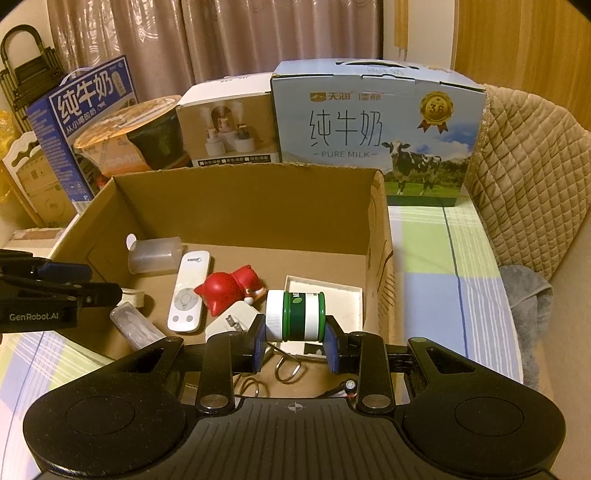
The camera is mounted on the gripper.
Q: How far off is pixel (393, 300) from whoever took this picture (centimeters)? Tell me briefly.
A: The distance between the lens and pixel (393, 300) is 15.4 cm.
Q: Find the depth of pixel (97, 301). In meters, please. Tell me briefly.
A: The depth of pixel (97, 301) is 0.165 m.
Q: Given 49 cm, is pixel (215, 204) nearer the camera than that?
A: Yes.
